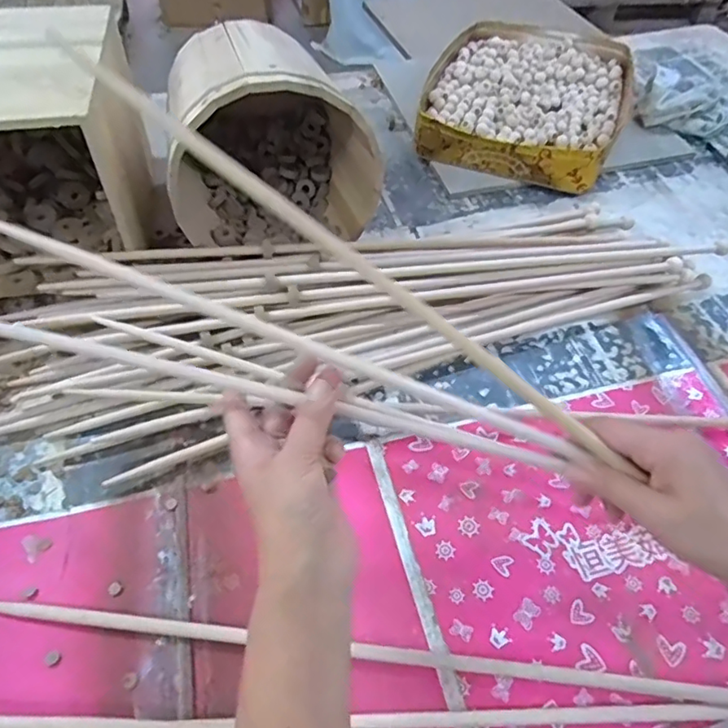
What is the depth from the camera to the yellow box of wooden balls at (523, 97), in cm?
90.0
